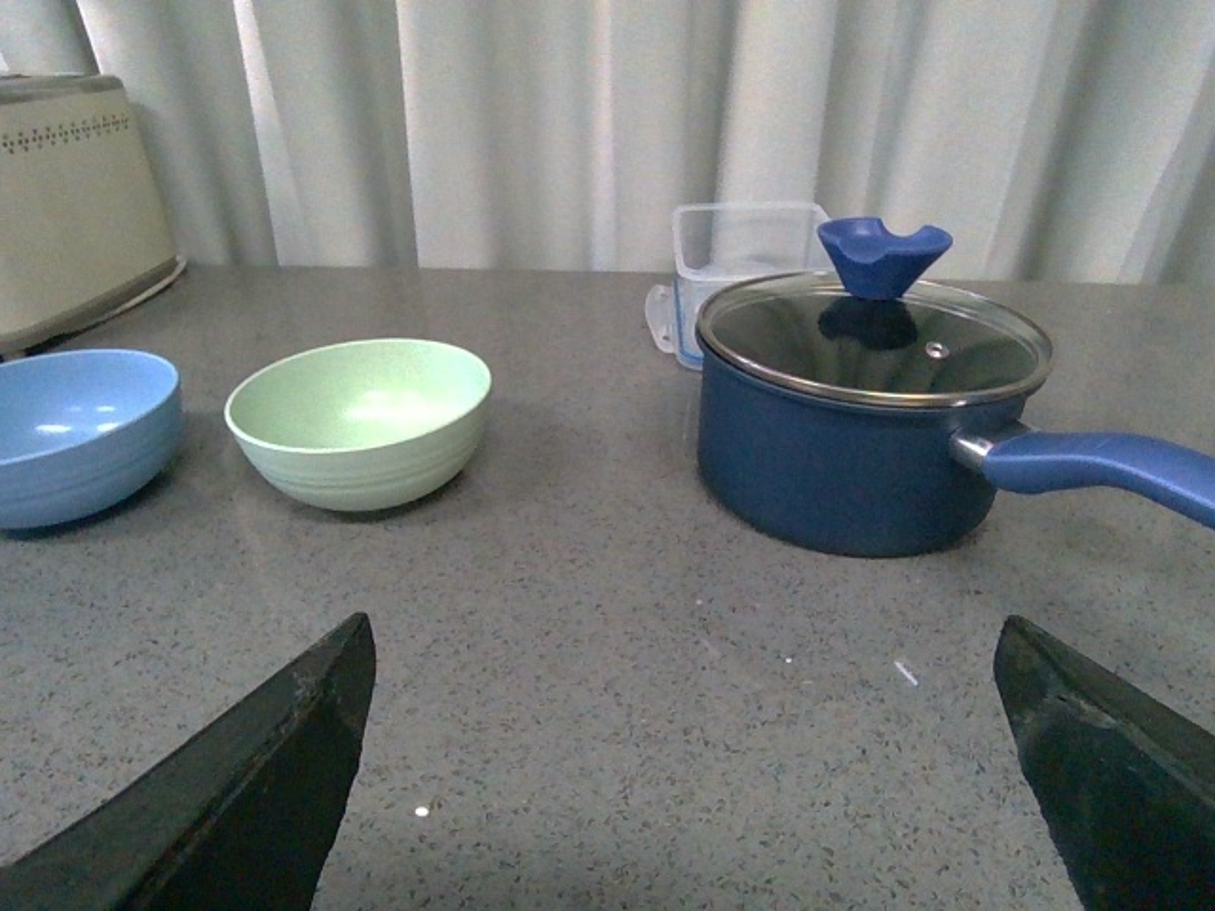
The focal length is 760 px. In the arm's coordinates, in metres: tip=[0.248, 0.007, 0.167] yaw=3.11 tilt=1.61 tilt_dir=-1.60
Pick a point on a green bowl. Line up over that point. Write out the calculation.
Green bowl: pixel (355, 426)
Spot straight below the gripper: below the picture
Gap right in the picture ≈ -0.163 m
Gap up in the picture ≈ 0.329 m
Picture right, in the arm's axes = (cos(yaw), sin(yaw)) = (cos(3.11), sin(3.11)) = (-1.000, 0.032)
Picture up, in the arm's axes = (-sin(yaw), cos(yaw)) = (-0.032, -1.000)
Move = gap right × picture right + gap up × picture up = -0.163 × (-1.000, 0.032) + 0.329 × (-0.032, -1.000) = (0.152, -0.334) m
Goal = tip + move = (0.248, 0.007) + (0.152, -0.334) = (0.400, -0.327) m
Length of the move = √(0.152² + (-0.334)²) = 0.367 m
Lined up before moving (within 0.02 m)? 0.367 ≥ 0.02, so no
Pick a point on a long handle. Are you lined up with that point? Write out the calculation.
Long handle: pixel (1028, 460)
Spot straight below the gripper: below the picture
Gap right in the picture ≈ 0.153 m
Gap up in the picture ≈ 0.184 m
Picture right, in the arm's axes = (cos(yaw), sin(yaw)) = (cos(3.11), sin(3.11)) = (-1.000, 0.032)
Picture up, in the arm's axes = (-sin(yaw), cos(yaw)) = (-0.032, -1.000)
Move = gap right × picture right + gap up × picture up = 0.153 × (-1.000, 0.032) + 0.184 × (-0.032, -1.000) = (-0.159, -0.179) m
Goal = tip + move = (0.248, 0.007) + (-0.159, -0.179) = (0.089, -0.172) m
Length of the move = √((-0.159)² + (-0.179)²) = 0.239 m
Lined up (within 0.02 m)? 0.239 ≥ 0.02, so no
